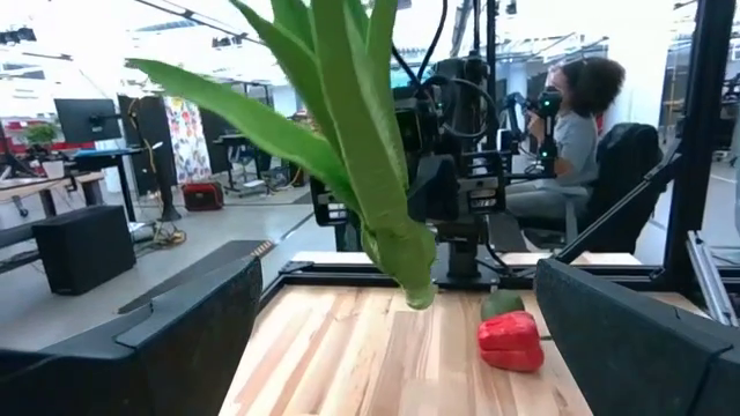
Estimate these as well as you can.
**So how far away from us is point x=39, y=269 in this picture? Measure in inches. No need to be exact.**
126 inches

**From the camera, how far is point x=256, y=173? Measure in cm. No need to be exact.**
568 centimeters

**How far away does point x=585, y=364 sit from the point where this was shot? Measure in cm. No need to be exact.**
9 centimeters

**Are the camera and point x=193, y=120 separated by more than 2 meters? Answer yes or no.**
yes

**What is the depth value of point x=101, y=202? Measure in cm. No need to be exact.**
355 centimeters

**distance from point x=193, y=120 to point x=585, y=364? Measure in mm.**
5651 millimeters

